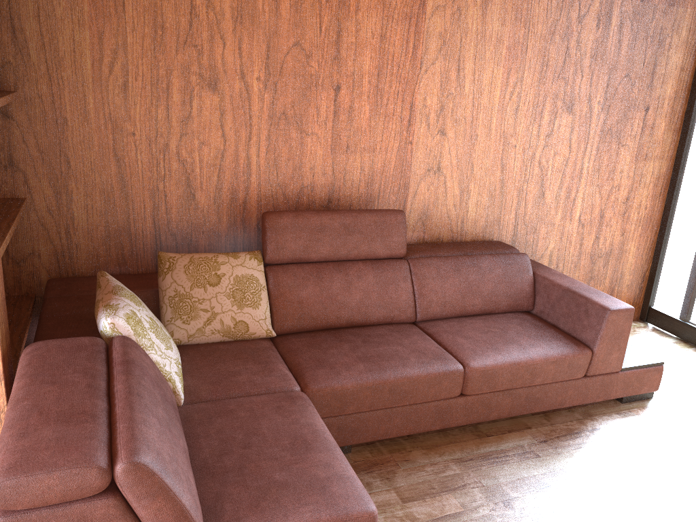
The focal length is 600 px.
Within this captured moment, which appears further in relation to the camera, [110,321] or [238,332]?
[238,332]

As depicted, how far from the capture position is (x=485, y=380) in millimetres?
2283

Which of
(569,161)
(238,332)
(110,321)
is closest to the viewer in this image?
(110,321)

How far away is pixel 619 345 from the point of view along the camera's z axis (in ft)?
8.26

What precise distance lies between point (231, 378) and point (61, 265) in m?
0.89

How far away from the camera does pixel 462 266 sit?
270 cm

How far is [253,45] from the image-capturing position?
237cm

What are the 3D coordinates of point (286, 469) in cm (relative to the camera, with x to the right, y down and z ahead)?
(-18, 53, 155)

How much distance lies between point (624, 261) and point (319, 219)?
201 cm

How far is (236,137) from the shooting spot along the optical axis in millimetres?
2449

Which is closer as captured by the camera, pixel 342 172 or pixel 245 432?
pixel 245 432

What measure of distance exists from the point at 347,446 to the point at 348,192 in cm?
112

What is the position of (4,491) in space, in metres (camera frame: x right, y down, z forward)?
(-0.64, 0.41, 1.10)

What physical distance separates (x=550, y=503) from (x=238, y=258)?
1407 millimetres

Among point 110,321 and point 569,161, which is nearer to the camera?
point 110,321

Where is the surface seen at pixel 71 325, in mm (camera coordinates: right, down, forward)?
(-910, 195, 1917)

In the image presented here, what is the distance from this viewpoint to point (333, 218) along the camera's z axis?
2483mm

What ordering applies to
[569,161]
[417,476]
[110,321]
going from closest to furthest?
[110,321]
[417,476]
[569,161]

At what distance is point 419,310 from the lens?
8.49 feet

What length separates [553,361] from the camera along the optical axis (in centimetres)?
239

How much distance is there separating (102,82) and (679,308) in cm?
318

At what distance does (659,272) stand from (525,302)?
1270 mm

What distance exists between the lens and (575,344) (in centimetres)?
249
